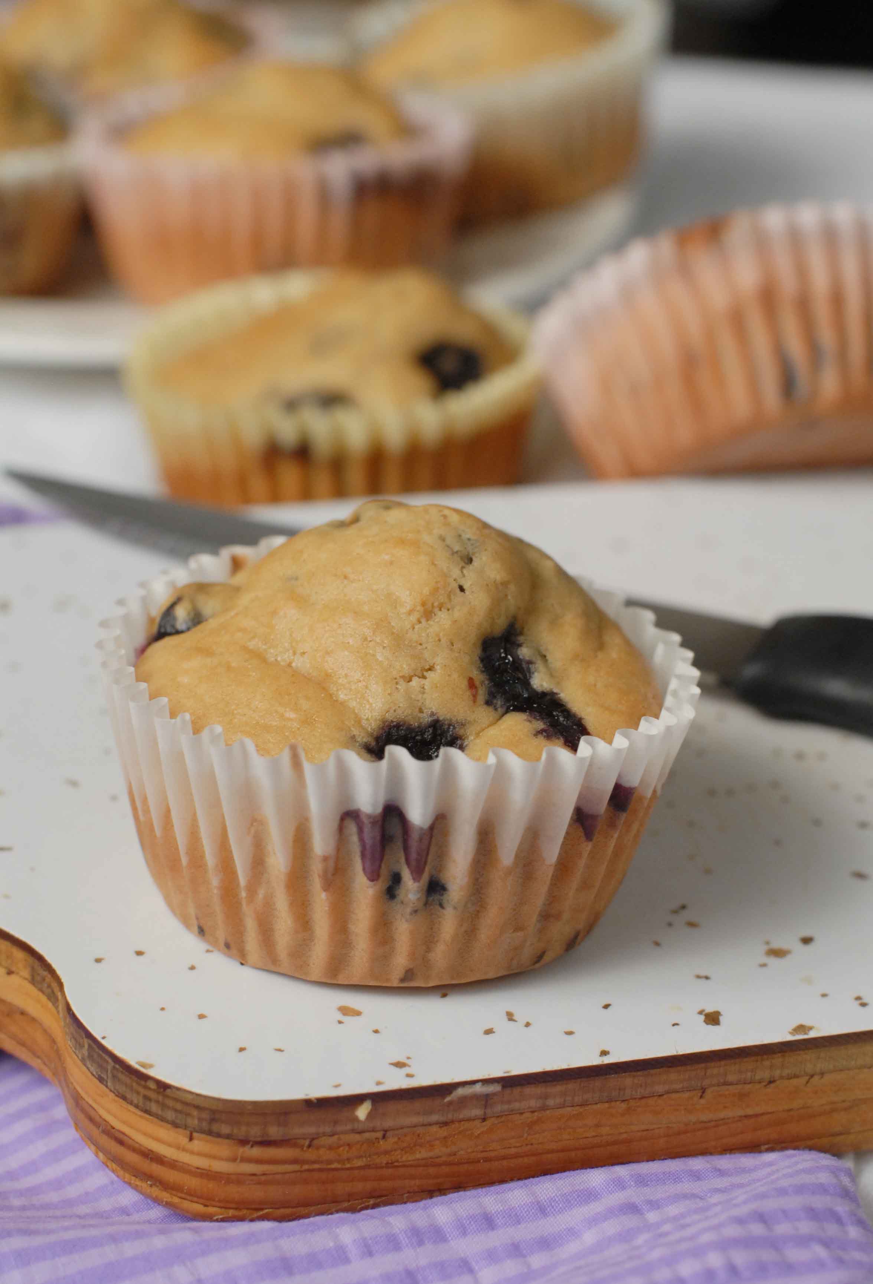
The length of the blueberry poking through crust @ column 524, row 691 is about 1.5 cm.
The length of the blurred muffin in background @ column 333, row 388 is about 7.2 cm.
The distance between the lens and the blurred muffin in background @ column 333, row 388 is 38.0 cm.
